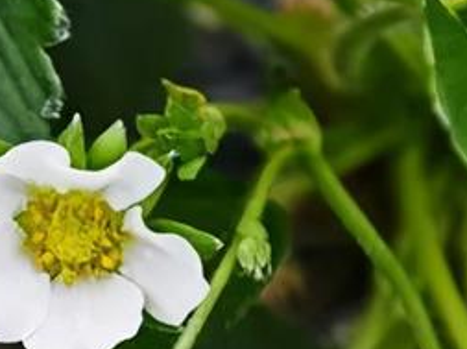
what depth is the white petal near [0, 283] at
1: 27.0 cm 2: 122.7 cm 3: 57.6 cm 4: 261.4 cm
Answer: 1
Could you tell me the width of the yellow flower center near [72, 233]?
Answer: 1.1 cm
